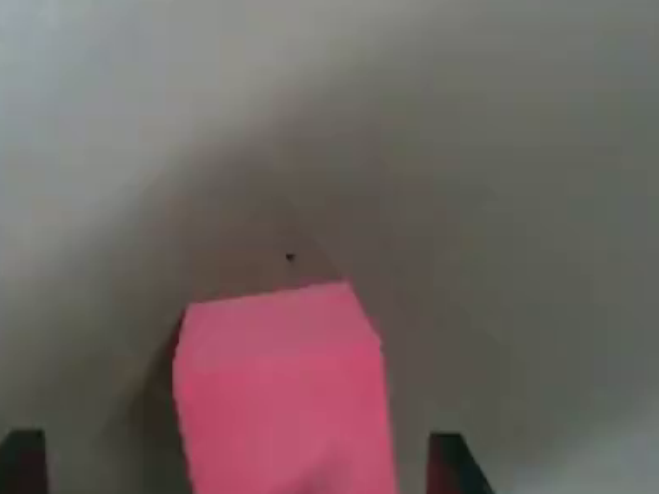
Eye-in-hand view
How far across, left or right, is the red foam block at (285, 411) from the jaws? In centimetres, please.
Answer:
Right 1.0 centimetres.
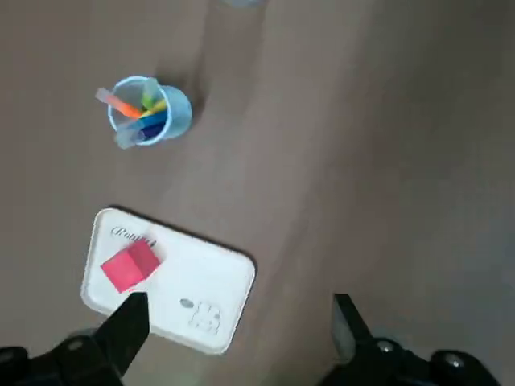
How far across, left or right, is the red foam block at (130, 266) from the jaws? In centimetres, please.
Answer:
Left 20.9 centimetres.
